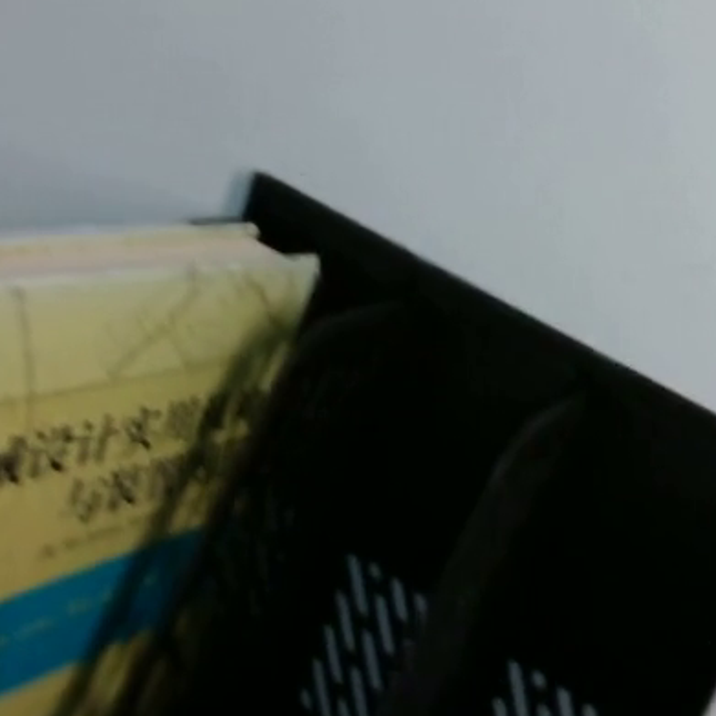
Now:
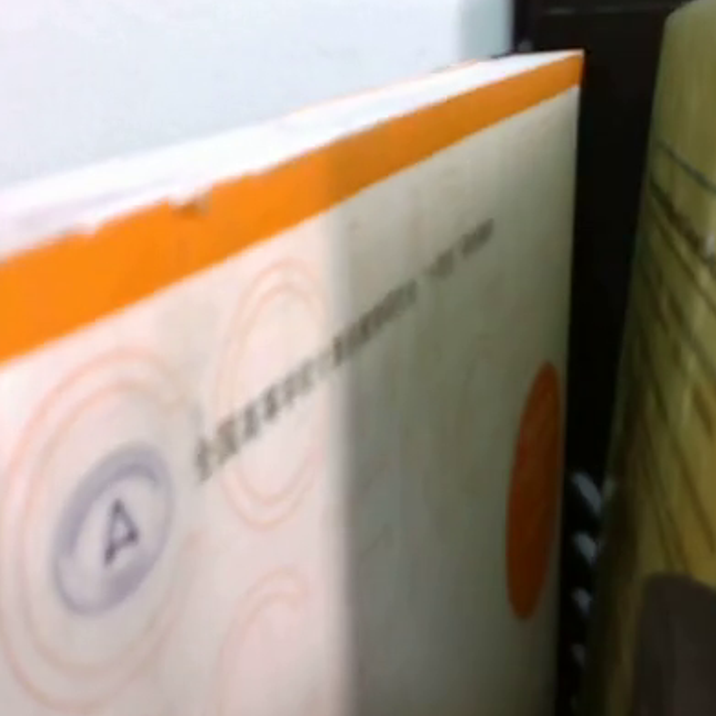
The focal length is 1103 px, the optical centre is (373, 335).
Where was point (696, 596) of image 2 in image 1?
on the gripper
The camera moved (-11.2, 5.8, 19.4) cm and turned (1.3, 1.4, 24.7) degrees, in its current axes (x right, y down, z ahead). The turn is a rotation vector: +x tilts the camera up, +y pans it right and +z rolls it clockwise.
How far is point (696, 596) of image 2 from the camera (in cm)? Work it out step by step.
In image 1: it moves with the camera, so can't triangulate
Depth by eye ≈ 10.3 cm
